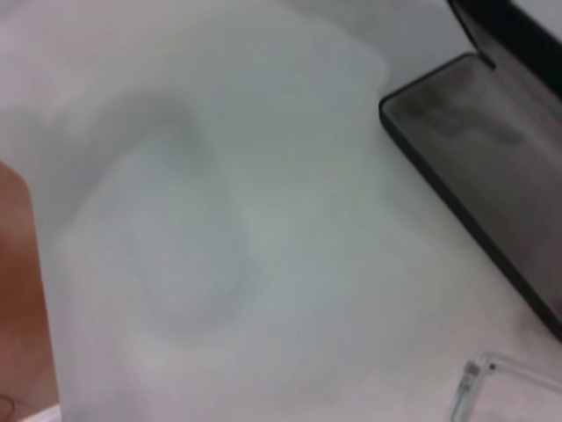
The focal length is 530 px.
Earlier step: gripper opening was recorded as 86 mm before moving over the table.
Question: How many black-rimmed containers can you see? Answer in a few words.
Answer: Just one

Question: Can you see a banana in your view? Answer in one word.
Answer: No

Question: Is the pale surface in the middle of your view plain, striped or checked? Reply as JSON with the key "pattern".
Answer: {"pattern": "plain"}

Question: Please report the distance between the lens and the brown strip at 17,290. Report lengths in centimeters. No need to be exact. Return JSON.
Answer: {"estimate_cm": 32}

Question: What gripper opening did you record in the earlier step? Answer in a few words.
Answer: 86 mm

